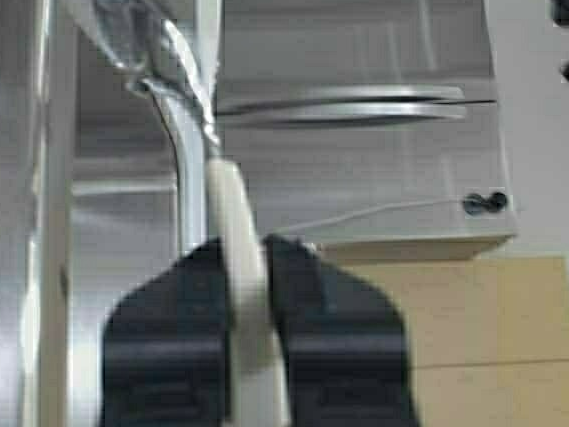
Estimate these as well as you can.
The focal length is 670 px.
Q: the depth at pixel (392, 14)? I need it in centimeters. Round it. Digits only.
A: 156
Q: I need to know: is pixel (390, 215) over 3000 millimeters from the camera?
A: No
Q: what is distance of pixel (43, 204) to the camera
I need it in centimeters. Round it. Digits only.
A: 32
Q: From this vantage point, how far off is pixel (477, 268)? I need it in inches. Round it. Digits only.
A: 61
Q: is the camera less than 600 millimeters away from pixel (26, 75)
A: Yes
